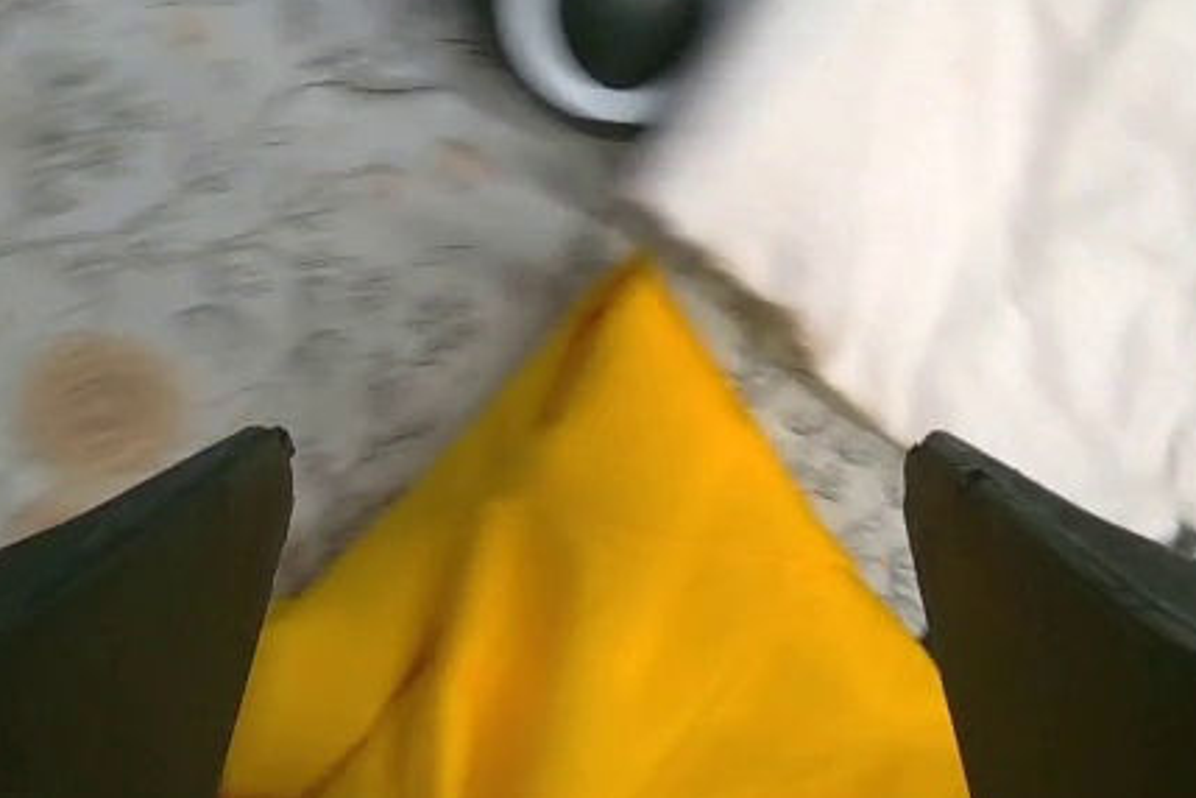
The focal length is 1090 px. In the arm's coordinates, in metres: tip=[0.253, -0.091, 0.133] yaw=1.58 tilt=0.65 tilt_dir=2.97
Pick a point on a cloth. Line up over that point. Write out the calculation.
Cloth: pixel (1094, 126)
Going straight down, the gripper lands at: (534, 276)
Error right in the image ≈ 0.136 m
Error up in the image ≈ 0.037 m
Image right, in the arm's axes = (cos(yaw), sin(yaw)) = (cos(1.58), sin(1.58)) = (-0.009, 1.000)
Image up, in the arm's axes = (-sin(yaw), cos(yaw)) = (-1.000, -0.009)
Move = error right · image right + error up · image up = 0.136 · (-0.009, 1.000) + 0.037 · (-1.000, -0.009) = (-0.038, 0.136) m
Target = tip + move = (0.253, -0.091) + (-0.038, 0.136) = (0.215, 0.045) m
Length of the move = √((-0.038)² + 0.136²) = 0.141 m
Lined up before moving (within 0.02 m)? 0.141 ≥ 0.02, so no
